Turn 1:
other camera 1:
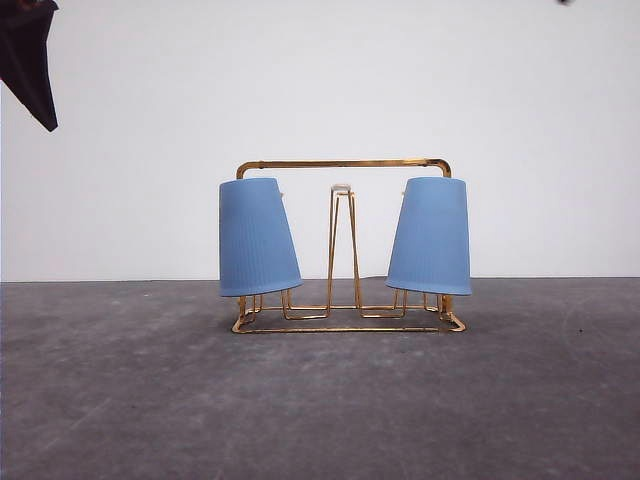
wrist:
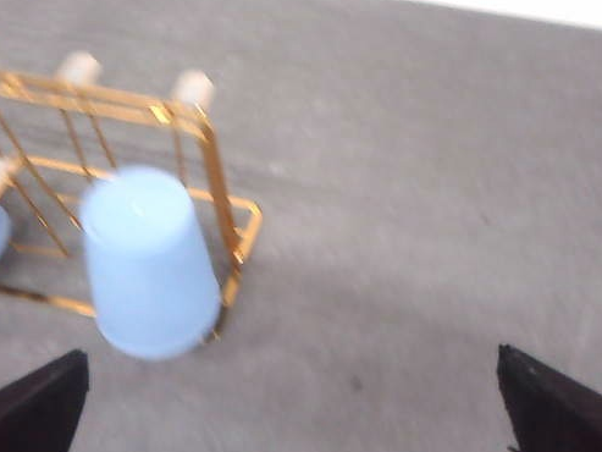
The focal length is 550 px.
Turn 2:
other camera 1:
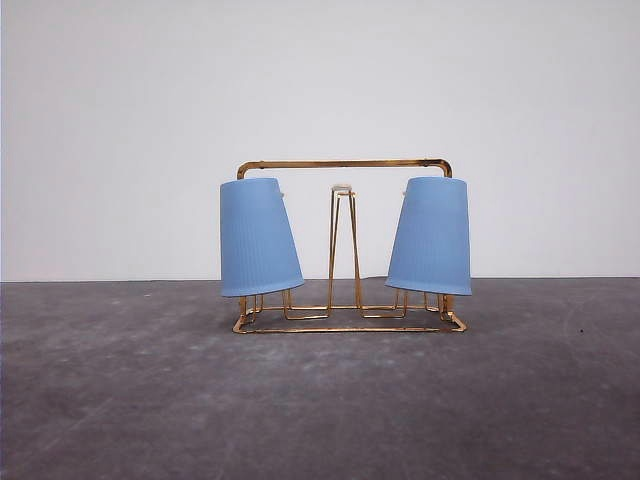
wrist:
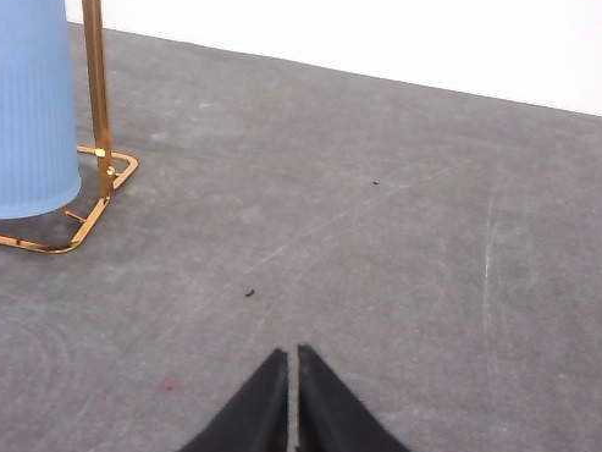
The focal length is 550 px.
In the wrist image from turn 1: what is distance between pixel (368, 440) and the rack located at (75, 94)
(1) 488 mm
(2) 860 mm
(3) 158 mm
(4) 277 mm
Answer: 4
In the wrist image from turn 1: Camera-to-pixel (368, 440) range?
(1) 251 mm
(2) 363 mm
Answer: 2
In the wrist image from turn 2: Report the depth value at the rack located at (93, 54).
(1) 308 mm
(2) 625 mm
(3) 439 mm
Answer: 1
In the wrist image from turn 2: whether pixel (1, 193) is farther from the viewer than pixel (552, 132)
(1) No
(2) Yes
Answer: 1
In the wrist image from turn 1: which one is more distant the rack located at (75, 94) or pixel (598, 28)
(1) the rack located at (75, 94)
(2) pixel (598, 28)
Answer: 2
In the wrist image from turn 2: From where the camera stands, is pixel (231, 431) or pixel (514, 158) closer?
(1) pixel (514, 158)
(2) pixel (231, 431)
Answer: 2
